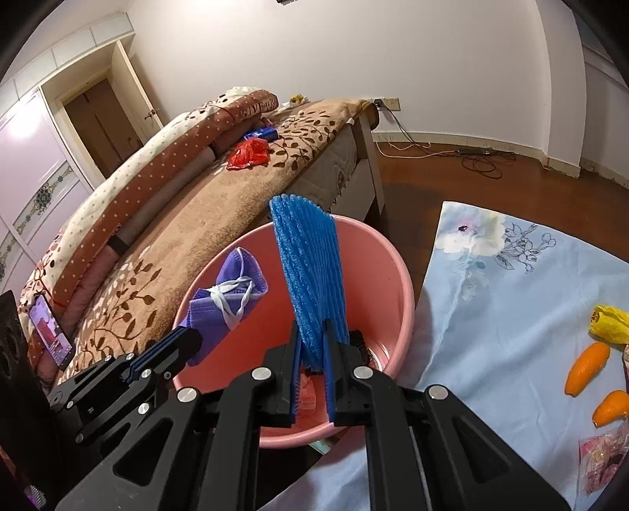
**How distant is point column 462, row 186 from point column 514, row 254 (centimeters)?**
103.5 cm.

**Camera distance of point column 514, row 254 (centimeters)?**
17.6 cm.

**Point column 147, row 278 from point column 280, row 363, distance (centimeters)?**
35.1 cm.

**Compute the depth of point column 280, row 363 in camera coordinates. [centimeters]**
8.5 cm.

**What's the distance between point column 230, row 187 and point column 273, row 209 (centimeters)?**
35.5 cm.

